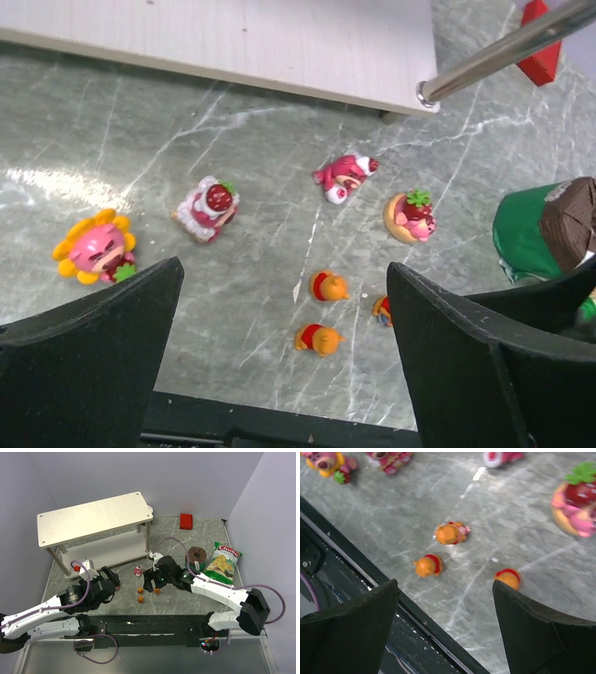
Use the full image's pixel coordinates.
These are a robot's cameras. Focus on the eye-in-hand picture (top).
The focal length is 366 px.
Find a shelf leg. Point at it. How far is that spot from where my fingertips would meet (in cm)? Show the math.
Where the fingertips would meet: at (282, 269), depth ≈ 14.9 cm
Shelf leg: at (502, 51), depth ≈ 31.8 cm
Forward = object depth - fingertip depth = 31.8 - 14.9 = 16.9 cm
Right of the fingertips ≈ 18.8 cm
Down from the fingertips ≈ -17.1 cm
Distance = √(forward² + right² + down²) = √(16.9² + 18.8² + (-17.1)²) = 30.5 cm
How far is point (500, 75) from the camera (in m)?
0.59
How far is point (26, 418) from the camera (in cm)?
6.7
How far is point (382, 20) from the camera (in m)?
0.39
